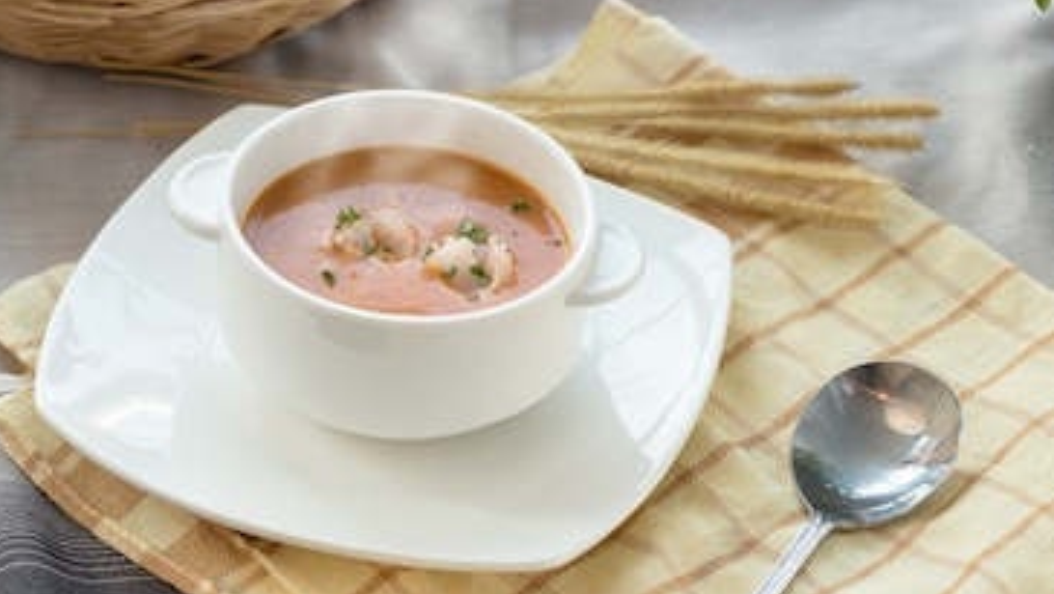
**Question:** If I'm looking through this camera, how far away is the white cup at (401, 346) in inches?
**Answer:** 39.9 inches

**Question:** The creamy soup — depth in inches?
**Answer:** 41.4 inches

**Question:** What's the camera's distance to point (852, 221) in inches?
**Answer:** 45.1 inches

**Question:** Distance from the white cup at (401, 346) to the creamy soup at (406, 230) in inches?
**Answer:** 2.0 inches

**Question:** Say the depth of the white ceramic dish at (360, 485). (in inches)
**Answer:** 40.6 inches

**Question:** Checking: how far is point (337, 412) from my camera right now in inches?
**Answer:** 40.5 inches

